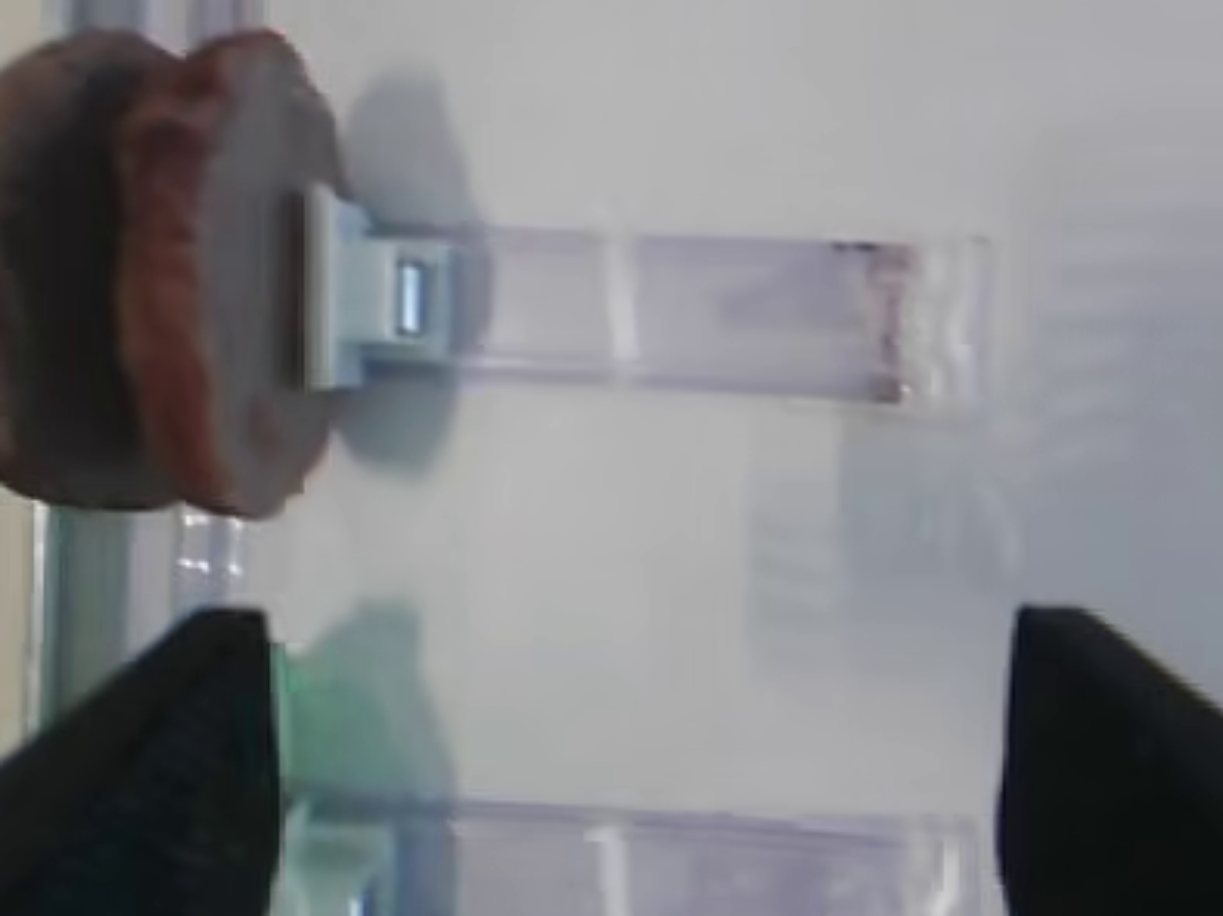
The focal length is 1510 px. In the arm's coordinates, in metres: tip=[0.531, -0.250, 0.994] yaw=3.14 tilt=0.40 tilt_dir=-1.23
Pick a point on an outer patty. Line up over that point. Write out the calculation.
Outer patty: at (35, 399)
Spot straight below the gripper: (766, 510)
Offset right in the picture: about -0.124 m
Offset up in the picture: about 0.024 m
Picture right, in the arm's axes = (cos(yaw), sin(yaw)) = (cos(3.14), sin(3.14)) = (-1.000, 0.002)
Picture up, in the arm's axes = (-sin(yaw), cos(yaw)) = (-0.002, -1.000)
Move = offset right * picture right + offset up * picture up = -0.124 * (-1.000, 0.002) + 0.024 * (-0.002, -1.000) = (0.124, -0.024) m
New position = tip + move = (0.531, -0.250) + (0.124, -0.024) = (0.655, -0.274) m
Distance to move = sqrt(0.124^2 + (-0.024)^2) = 0.126 m
Lined up before the move (within 0.02 m)? 0.126 >= 0.02, so no
